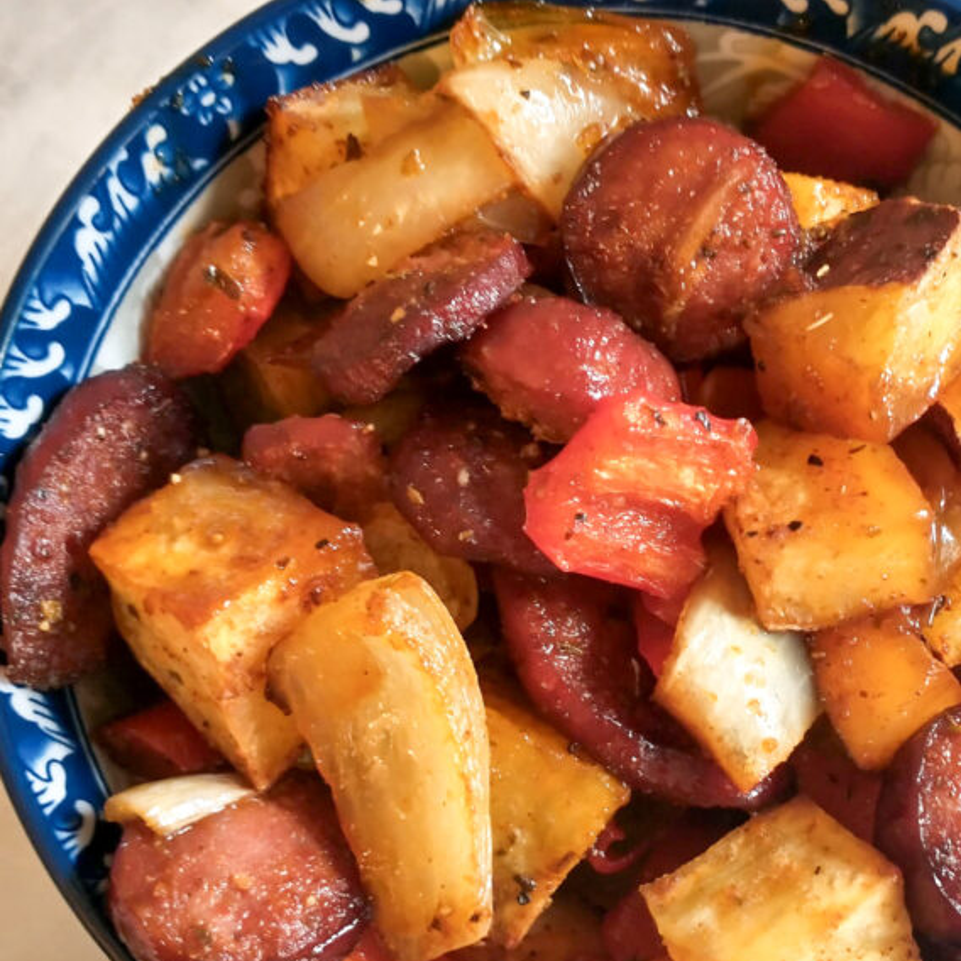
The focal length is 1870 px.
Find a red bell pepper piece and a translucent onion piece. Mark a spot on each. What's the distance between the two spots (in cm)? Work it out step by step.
Red bell pepper piece: at (638, 493), depth ~ 22.7 cm
Translucent onion piece: at (176, 801), depth ~ 22.9 cm
Gap in the image plane ~ 6.8 cm
Depth gap = 22.9 - 22.7 = 0.2 cm
Straight-line distance = sqrt(gap in the image plane**2 + depth gap**2) = sqrt(6.8**2 + 0.2**2) = 6.8 cm
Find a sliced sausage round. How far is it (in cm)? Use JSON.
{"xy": [606, 689], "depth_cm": 23.7}
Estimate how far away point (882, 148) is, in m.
0.26
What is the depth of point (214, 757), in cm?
24.1
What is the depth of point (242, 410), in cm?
25.7
